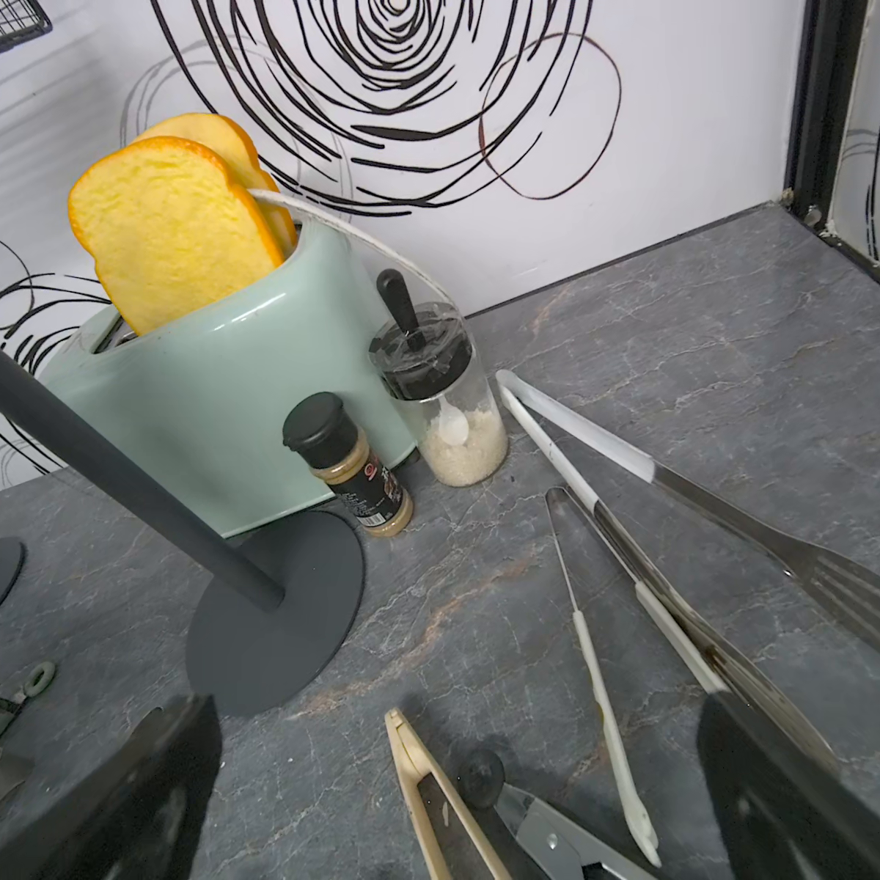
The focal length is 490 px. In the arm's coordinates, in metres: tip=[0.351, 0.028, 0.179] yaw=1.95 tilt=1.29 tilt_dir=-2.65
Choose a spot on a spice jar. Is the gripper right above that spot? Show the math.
Spice jar: pixel (322, 432)
Where the gripper would land: (596, 855)
Error right in the image ~ -0.107 m
Error up in the image ~ 0.171 m
Image right, in the arm's axes = (cos(yaw), sin(yaw)) = (cos(1.95), sin(1.95)) = (-0.370, 0.929)
Image up, in the arm's axes = (-sin(yaw), cos(yaw)) = (-0.929, -0.370)
Move = error right * image right + error up * image up = -0.107 * (-0.370, 0.929) + 0.171 * (-0.929, -0.370) = (-0.119, -0.163) m
Target = tip + move = (0.351, 0.028) + (-0.119, -0.163) = (0.232, -0.135) m
Length of the move = sqrt((-0.119)**2 + (-0.163)**2) = 0.202 m
Lined up (within 0.02 m)? 0.202 >= 0.02, so no
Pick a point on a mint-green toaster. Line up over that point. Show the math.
Mint-green toaster: pixel (190, 392)
Where the gripper would land: (596, 855)
Error right in the image ~ -0.187 m
Error up in the image ~ 0.200 m
Image right, in the arm's axes = (cos(yaw), sin(yaw)) = (cos(1.95), sin(1.95)) = (-0.370, 0.929)
Image up, in the arm's axes = (-sin(yaw), cos(yaw)) = (-0.929, -0.370)
Move = error right * image right + error up * image up = -0.187 * (-0.370, 0.929) + 0.200 * (-0.929, -0.370) = (-0.117, -0.248) m
Target = tip + move = (0.351, 0.028) + (-0.117, -0.248) = (0.234, -0.220) m
Length of the move = sqrt((-0.117)**2 + (-0.248)**2) = 0.274 m
Lined up already (within 0.02 m)? 0.274 >= 0.02, so no
